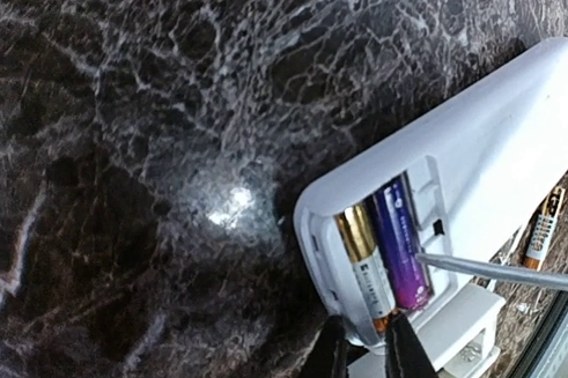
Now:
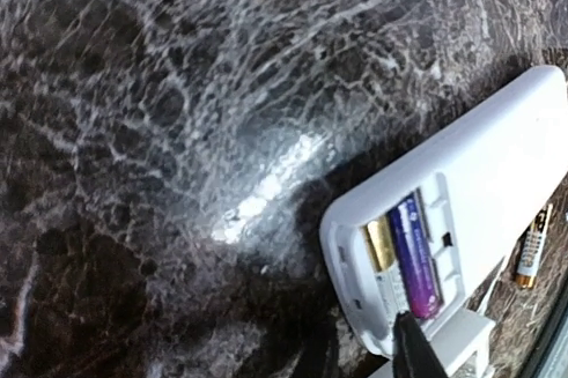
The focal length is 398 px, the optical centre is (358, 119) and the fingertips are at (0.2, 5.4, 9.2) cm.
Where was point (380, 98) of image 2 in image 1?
[408, 57]
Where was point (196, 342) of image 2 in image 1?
[203, 293]
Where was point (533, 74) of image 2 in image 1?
[549, 45]
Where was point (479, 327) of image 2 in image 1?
[489, 304]
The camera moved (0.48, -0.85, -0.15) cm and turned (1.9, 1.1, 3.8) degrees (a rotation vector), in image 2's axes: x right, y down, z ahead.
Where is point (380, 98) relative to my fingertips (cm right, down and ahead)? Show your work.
Same point in image 1: (408, 57)
Lens distortion: small
Without the rotation = (408, 57) rotated by (-1.9, -1.1, -3.8) degrees = (396, 68)
Shift in y = 68 − 98 = -30 px
Pixels from centre = 68 − 119 = -51 px
Depth = (focal length × move down − pixels from centre × move ahead) ÷ shift = (398 × (-0.85) − (-51) × (-0.15)) ÷ (-30) = (-338.3 − 7.65) ÷ (-30) = -345.95 ÷ (-30) = 11.5 cm
Right of the camera = (x − centre x) × depth ÷ focal length = (380 − 358) × 11.5 ÷ 398 = 0.6 cm
Down from the camera = (y − centre y) × depth ÷ focal length = (98 − 119) × 11.5 ÷ 398 = -0.6 cm
From the fingertips = (right, down, depth) − fingertips = (0.6, -0.6, 11.5) − (0.2, 5.4, 9.2) = (0.4, -6.0, 2.3) cm
Would the fingertips close on that exact spot? no
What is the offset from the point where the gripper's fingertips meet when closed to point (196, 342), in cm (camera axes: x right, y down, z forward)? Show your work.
Same point in image 1: (203, 293)
Lens distortion: too large to triangulate
Depth ≈ 7.6 cm
Right of the camera ≈ -3.7 cm
Down from the camera ≈ 5.1 cm
From the fingertips = (right, down, depth) − fingertips = (-3.7, 5.1, 7.6) − (0.2, 5.4, 9.2) = (-3.9, -0.3, -1.6) cm
Would the fingertips close on that exact spot? maybe
